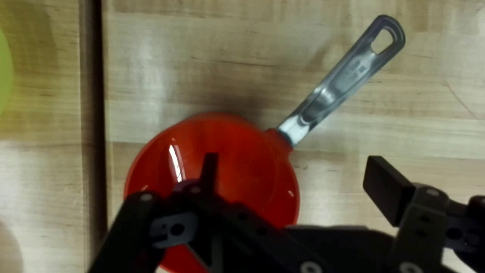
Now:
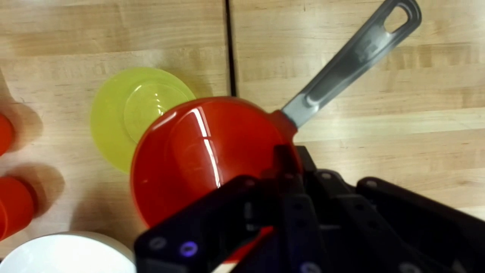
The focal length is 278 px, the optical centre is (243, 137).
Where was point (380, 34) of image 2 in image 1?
moved
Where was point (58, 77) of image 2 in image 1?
out of view
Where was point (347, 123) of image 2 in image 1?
hidden
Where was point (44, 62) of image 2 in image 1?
out of view
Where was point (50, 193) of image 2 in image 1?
out of view
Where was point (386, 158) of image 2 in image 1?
hidden
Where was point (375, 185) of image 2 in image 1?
on the gripper
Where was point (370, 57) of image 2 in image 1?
moved
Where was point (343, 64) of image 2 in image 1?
moved
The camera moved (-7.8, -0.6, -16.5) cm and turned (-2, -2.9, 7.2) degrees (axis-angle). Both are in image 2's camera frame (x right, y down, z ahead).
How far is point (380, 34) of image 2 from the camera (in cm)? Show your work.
Same point in image 1: it moved, so can't triangulate
Estimated depth ≈ 13.2 cm
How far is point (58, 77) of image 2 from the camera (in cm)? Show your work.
Same point in image 1: out of view, so can't triangulate
Estimated depth ≈ 32.7 cm
